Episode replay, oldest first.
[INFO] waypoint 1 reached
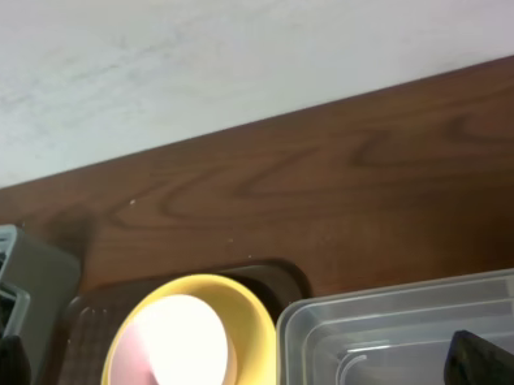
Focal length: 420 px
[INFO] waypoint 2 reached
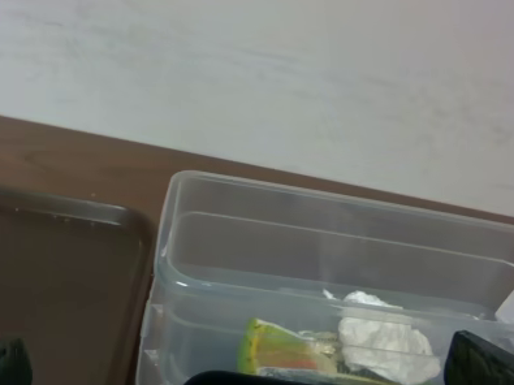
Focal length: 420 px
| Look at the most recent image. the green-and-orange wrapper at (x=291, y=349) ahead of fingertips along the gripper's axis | 0.153 m |
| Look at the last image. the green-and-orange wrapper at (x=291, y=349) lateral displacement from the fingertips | Right by 0.042 m |
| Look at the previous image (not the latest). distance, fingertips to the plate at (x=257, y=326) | 0.291 m |
